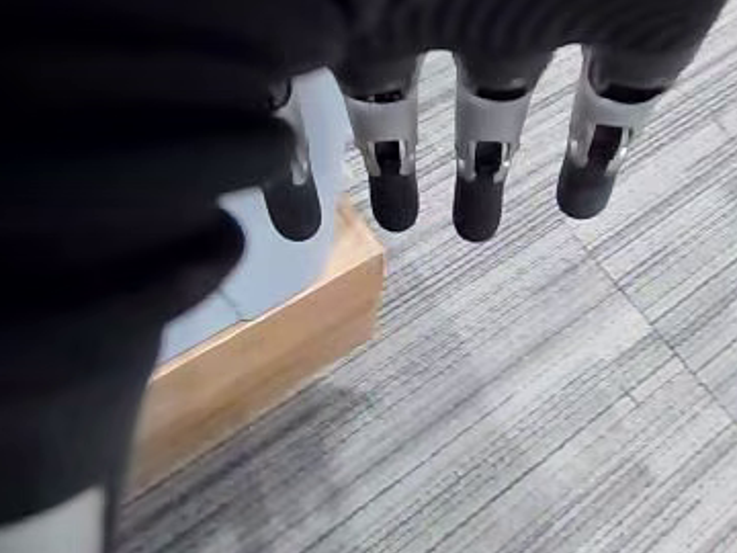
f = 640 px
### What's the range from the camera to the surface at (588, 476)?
around 554 millimetres

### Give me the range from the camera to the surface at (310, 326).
around 482 millimetres

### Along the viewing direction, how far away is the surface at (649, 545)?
around 538 millimetres

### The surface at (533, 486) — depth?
around 551 millimetres

